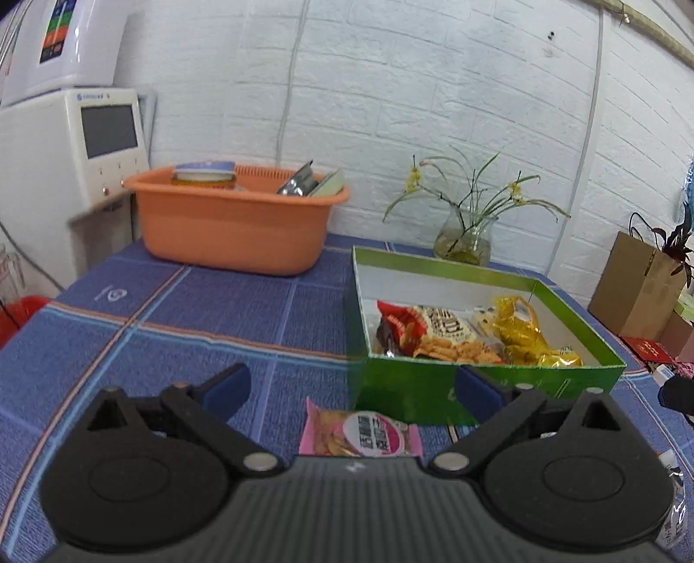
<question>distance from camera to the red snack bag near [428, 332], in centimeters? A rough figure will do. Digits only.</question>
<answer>25</answer>
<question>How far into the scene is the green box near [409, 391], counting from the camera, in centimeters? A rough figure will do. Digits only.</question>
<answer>22</answer>
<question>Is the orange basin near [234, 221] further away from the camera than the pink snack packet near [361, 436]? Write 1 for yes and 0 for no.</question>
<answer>1</answer>
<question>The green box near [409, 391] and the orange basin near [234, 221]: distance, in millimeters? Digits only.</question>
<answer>286</answer>
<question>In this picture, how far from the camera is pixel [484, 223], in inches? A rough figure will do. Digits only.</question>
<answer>21</answer>
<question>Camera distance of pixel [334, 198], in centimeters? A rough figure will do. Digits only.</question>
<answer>39</answer>
